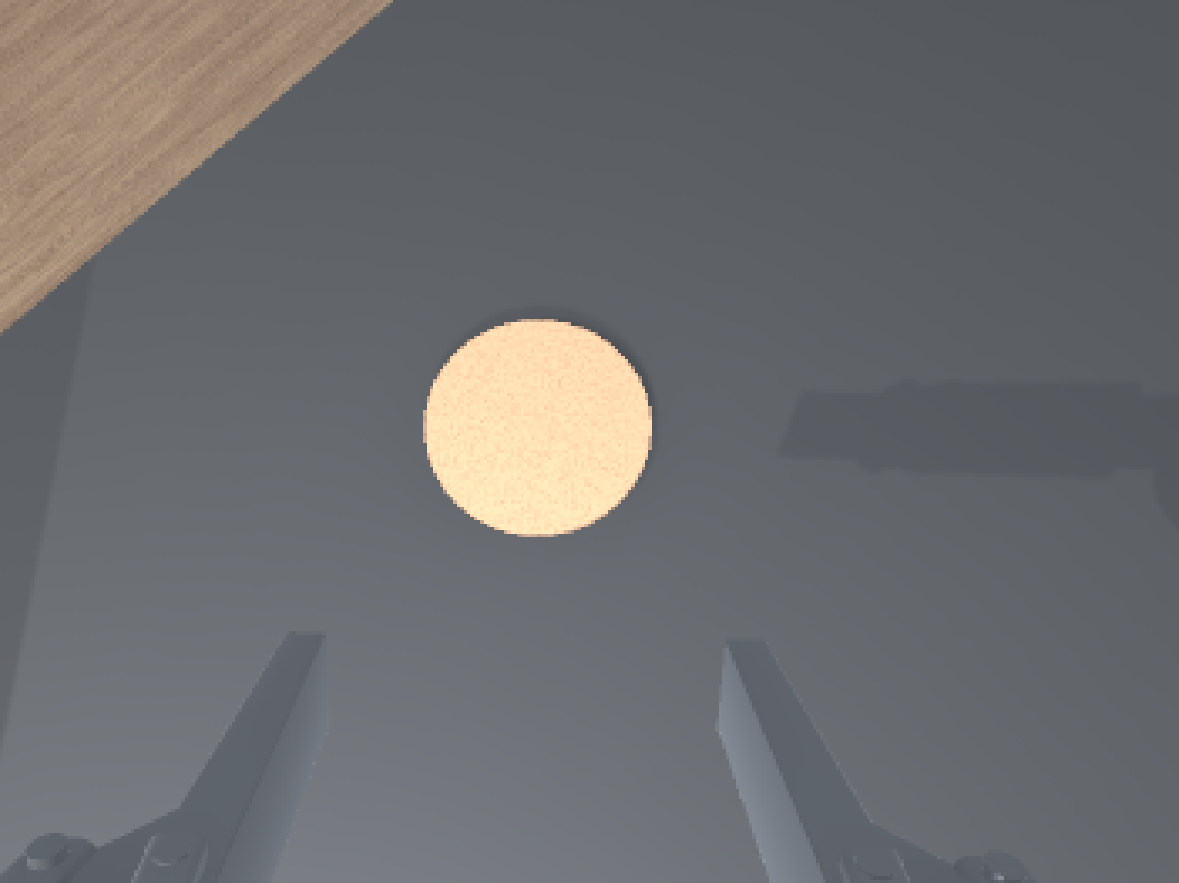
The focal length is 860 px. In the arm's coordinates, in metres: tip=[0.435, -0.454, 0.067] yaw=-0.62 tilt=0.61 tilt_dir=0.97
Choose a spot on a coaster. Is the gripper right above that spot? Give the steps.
Coaster: pixel (539, 428)
Spot straight below the gripper: (529, 702)
Offset right in the image ≈ 0.002 m
Offset up in the image ≈ 0.102 m
Image right, in the arm's axes = (cos(yaw), sin(yaw)) = (cos(-0.62), sin(-0.62)) = (0.814, -0.581)
Image up, in the arm's axes = (-sin(yaw), cos(yaw)) = (0.581, 0.814)
Move = offset right * image right + offset up * image up = 0.002 * (0.814, -0.581) + 0.102 * (0.581, 0.814) = (0.061, 0.082) m
Goal = tip + move = (0.435, -0.454) + (0.061, 0.082) = (0.496, -0.372) m
Distance to move = sqrt(0.061^2 + 0.082^2) = 0.102 m
Lined up (within 0.02 m)? 0.102 >= 0.02, so no
